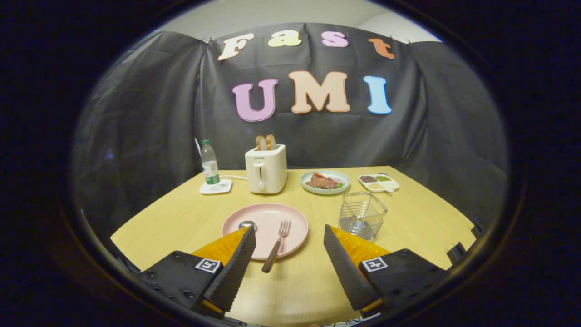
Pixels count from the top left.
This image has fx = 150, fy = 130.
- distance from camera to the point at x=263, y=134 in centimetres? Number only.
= 88
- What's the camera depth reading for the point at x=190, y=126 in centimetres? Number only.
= 80
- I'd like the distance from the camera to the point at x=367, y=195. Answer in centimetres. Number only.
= 31
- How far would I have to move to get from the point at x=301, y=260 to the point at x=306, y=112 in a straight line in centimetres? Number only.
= 82
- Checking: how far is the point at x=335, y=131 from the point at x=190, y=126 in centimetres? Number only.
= 95
